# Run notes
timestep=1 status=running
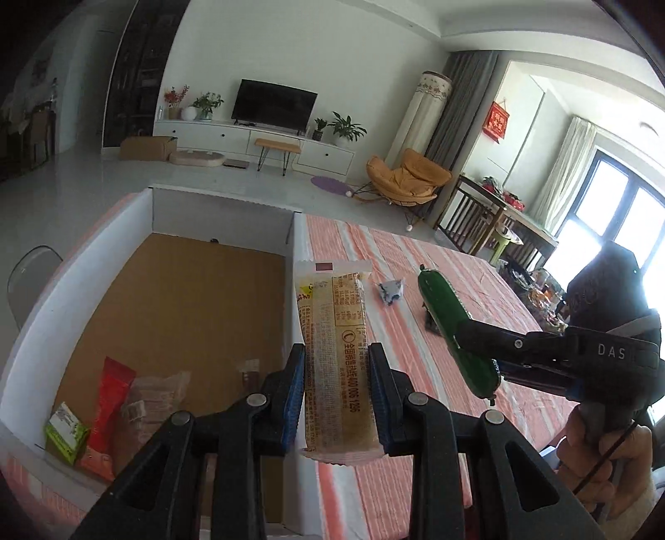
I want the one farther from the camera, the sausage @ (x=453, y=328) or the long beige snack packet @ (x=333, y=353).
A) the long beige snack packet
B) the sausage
B
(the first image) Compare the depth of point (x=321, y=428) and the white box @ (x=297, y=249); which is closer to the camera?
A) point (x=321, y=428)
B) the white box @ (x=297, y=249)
A
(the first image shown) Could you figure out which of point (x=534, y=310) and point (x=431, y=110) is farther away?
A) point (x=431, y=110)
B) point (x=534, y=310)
A
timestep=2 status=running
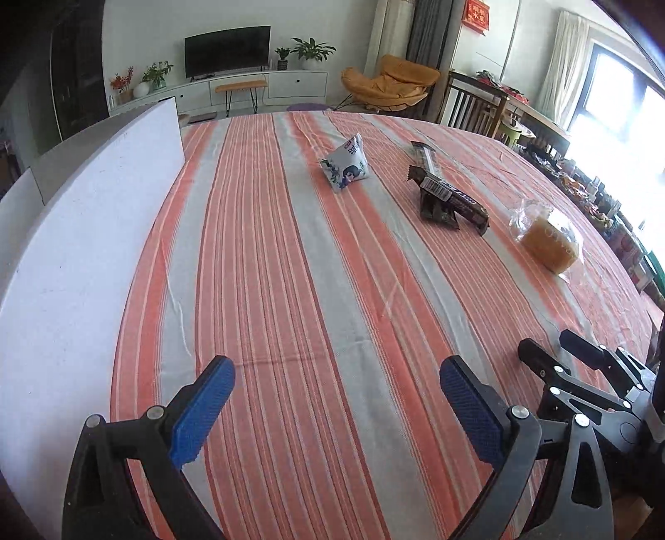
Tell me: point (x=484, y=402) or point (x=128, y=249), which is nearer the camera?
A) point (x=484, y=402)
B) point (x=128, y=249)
A
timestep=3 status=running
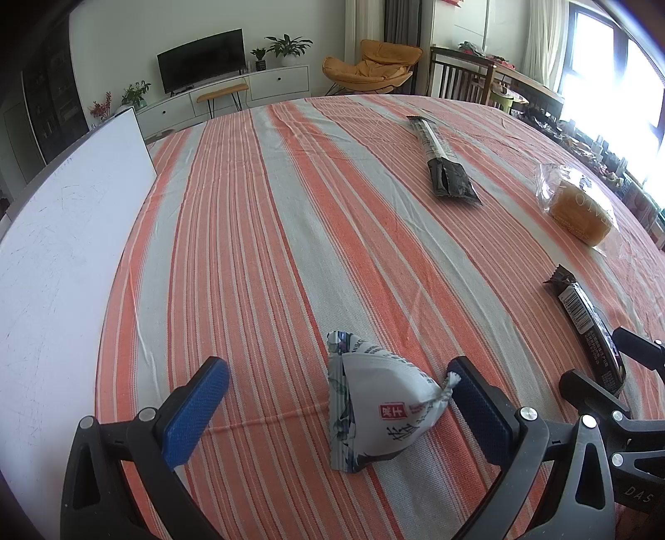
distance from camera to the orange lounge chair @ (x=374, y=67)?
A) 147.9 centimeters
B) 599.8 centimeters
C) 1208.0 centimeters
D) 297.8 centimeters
A
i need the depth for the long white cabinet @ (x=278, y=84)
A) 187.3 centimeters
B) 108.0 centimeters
A
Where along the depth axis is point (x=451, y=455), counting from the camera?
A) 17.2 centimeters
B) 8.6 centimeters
B
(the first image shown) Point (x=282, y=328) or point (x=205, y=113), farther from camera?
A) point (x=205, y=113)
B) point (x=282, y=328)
A
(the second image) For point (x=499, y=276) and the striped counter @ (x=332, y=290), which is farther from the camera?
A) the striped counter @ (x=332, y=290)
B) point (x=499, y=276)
B
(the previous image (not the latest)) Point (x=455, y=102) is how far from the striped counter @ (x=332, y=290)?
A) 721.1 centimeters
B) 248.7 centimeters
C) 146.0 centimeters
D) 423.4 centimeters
B
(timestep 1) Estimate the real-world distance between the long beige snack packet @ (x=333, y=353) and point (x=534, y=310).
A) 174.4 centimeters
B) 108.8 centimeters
B
